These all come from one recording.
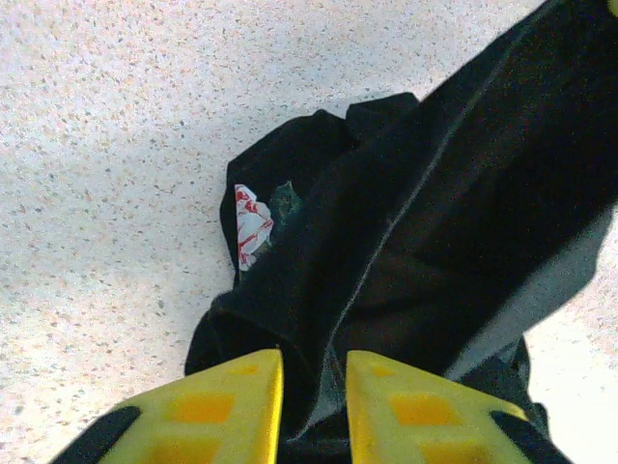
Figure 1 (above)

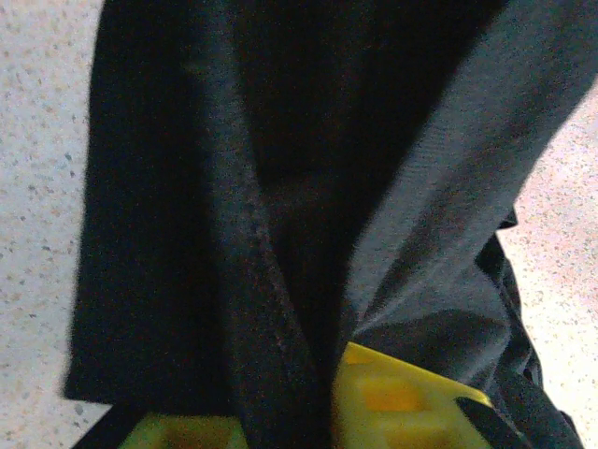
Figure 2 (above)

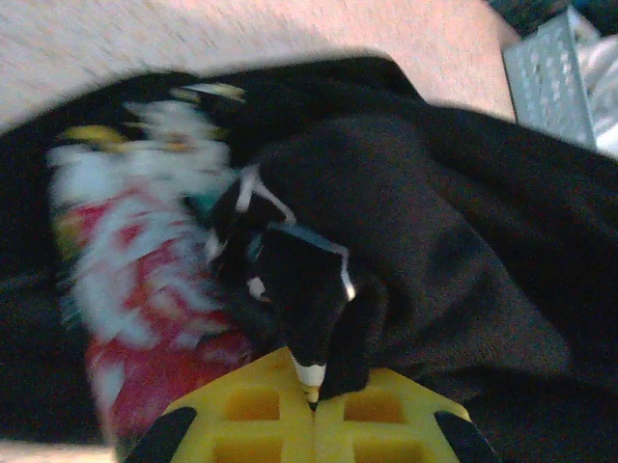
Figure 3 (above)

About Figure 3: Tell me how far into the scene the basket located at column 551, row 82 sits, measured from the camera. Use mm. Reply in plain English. It's about 483 mm away.
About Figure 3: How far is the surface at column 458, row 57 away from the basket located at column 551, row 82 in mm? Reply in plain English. Approximately 151 mm.
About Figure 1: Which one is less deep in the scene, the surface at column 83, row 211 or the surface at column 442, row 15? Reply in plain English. It looks like the surface at column 83, row 211 is nearer.
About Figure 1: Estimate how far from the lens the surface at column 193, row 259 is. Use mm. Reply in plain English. 264 mm from the camera.
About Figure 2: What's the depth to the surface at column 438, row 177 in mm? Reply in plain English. That's 69 mm.
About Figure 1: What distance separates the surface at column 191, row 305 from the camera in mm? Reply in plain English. It's about 255 mm away.
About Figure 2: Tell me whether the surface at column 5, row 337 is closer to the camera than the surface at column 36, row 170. yes
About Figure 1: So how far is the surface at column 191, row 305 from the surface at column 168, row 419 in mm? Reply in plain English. Somewhere around 203 mm.
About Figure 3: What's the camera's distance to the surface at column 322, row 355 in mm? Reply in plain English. Depth: 64 mm.
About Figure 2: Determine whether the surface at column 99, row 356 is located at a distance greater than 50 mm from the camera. yes
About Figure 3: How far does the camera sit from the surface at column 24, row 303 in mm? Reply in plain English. Approximately 132 mm.
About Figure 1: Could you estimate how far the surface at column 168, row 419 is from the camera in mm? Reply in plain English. Somewhere near 61 mm.
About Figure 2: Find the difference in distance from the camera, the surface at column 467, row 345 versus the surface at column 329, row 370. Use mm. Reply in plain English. Around 59 mm deeper.
